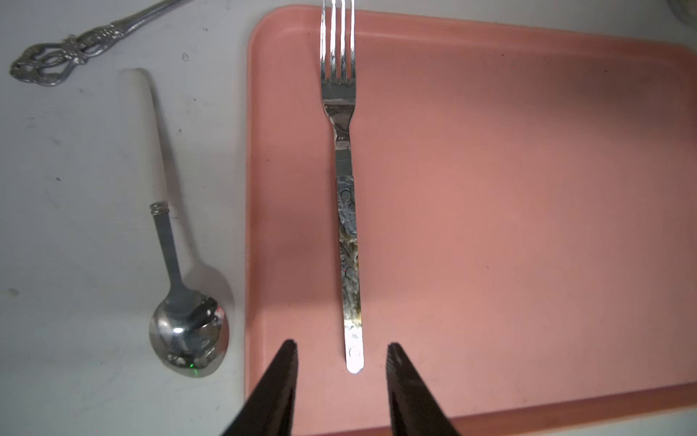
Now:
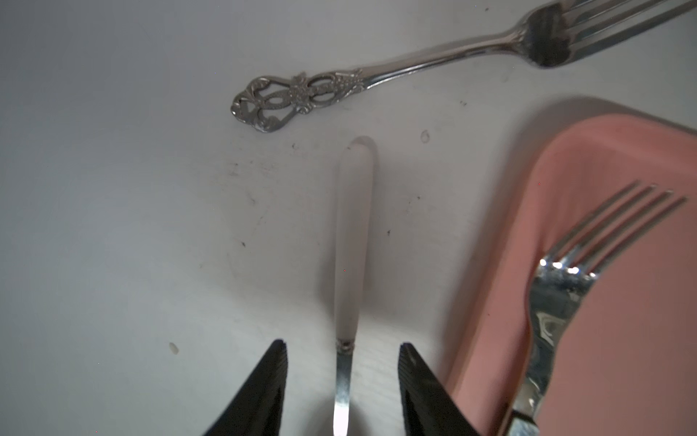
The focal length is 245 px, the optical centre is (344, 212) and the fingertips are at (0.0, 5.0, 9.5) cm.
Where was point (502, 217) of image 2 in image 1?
[256, 93]
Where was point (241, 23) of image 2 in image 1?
out of view
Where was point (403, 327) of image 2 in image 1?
[218, 197]
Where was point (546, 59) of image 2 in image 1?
out of view
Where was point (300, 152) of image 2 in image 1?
[88, 93]
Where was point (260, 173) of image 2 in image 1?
[56, 119]
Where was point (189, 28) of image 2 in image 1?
out of view
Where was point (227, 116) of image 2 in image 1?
[11, 80]
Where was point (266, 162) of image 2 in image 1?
[60, 109]
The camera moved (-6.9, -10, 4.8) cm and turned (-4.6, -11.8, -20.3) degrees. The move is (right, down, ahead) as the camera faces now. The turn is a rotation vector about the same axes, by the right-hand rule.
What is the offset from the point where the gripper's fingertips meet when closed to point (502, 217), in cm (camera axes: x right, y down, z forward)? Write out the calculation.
Match in image 1: (256, 93)
Lens distortion: small
Without the rotation = (256, 93) rotated by (4.6, 11.8, 20.3) degrees = (356, 58)
Disparity in y = 58 - 217 = -159 px
Pixels from centre = 58 - 212 = -154 px
Depth = (focal length * move down - pixels from centre * move ahead) / disparity = (245 * (-10) - (-154) * 4.8) / (-159) = (-2450 - (-739.2)) / (-159) = -1710.8 / (-159) = 10.8 cm
Right of the camera = (x - centre x) * depth / focal length = (502 - 344) * 10.8 / 245 = 7.0 cm
Down from the camera = (y - centre y) * depth / focal length = (217 - 212) * 10.8 / 245 = 0.2 cm
From the fingertips = (right, down, depth) - fingertips = (7.0, 0.2, 10.8) - (0.0, 5.0, 9.5) = (7.0, -4.8, 1.3) cm
Would closing now pinch that exact spot? no
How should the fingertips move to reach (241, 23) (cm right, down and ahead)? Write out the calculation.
Match in image 1: out of view, so can't triangulate
Estimated depth ~ 12.3 cm
Right of the camera ~ -5.2 cm
Down from the camera ~ -8.9 cm
From the fingertips = (right, down, depth) - fingertips = (-5.2, -8.9, 12.3) - (0.0, 5.0, 9.5) = (-5.2, -13.9, 2.8) cm
Would closing now pinch that exact spot? no
